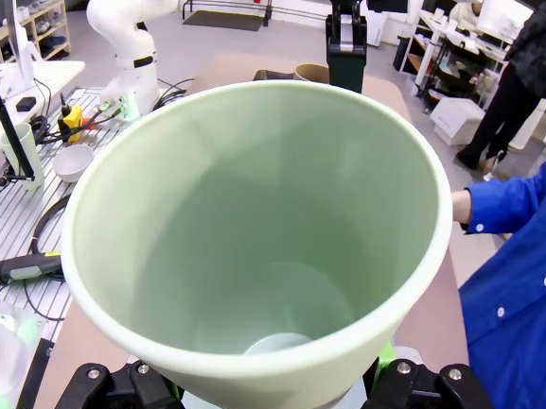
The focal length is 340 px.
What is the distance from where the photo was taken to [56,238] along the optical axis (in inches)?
25.34

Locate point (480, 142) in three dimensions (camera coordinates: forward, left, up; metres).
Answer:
(2.191, -1.525, 0.475)

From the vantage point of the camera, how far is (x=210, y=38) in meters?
3.282

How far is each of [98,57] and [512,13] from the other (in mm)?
3814

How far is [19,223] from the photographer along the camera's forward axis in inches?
25.82

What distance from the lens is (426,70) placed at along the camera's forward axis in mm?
2794

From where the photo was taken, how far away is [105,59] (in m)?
2.798

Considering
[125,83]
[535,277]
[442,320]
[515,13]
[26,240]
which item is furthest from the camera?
[515,13]

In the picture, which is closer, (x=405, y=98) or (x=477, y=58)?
(x=477, y=58)

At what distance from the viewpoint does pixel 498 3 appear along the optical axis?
2.093 m

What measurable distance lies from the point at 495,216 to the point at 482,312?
0.539 ft

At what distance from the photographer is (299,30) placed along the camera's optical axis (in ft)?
12.203

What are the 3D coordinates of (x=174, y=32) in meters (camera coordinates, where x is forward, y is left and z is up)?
(3.339, 1.069, 1.894)

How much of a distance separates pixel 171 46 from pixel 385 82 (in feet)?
8.951

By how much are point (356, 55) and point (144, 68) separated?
802 millimetres

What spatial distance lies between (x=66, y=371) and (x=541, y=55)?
8.221 ft

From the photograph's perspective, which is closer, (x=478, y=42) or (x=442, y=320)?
(x=442, y=320)

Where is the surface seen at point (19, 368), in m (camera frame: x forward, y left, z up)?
(0.432, 0.445, -0.282)

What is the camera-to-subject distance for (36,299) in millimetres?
544

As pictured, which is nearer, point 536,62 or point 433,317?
point 433,317

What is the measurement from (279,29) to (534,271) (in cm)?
391.1

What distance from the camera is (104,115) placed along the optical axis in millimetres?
884

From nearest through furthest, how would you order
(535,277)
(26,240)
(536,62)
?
(535,277), (26,240), (536,62)
